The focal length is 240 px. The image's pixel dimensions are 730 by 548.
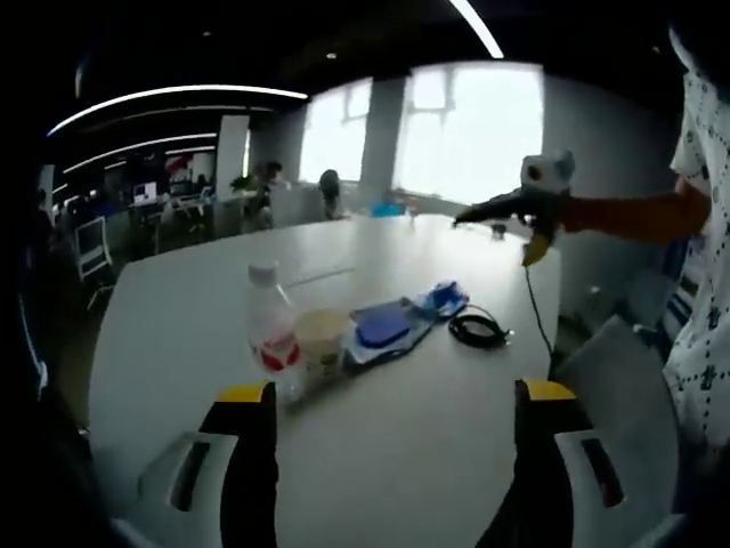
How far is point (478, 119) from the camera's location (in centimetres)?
208.3

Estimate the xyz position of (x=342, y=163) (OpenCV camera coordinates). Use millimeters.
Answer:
(-717, -1830, 3413)

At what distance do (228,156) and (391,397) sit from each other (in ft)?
19.428

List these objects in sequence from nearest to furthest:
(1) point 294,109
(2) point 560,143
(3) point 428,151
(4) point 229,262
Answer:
(4) point 229,262 → (2) point 560,143 → (3) point 428,151 → (1) point 294,109

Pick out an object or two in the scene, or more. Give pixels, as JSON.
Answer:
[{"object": "black coiled cable", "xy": [477, 328]}]

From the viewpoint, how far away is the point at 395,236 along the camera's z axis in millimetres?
1126

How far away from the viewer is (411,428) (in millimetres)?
256

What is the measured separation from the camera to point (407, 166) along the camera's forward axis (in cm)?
283.4

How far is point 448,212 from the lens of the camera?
2650 mm

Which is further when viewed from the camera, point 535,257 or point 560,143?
point 560,143

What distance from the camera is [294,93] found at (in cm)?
313.0

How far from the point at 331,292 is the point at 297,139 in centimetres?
468.9

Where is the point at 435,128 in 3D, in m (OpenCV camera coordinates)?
(0.552, -1.826, 2.443)

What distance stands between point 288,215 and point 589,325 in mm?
2453

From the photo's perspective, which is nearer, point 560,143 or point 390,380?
point 390,380

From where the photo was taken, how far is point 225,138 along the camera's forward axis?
3.725 m

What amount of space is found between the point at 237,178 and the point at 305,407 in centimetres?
368.1

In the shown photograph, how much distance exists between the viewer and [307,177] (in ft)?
13.159
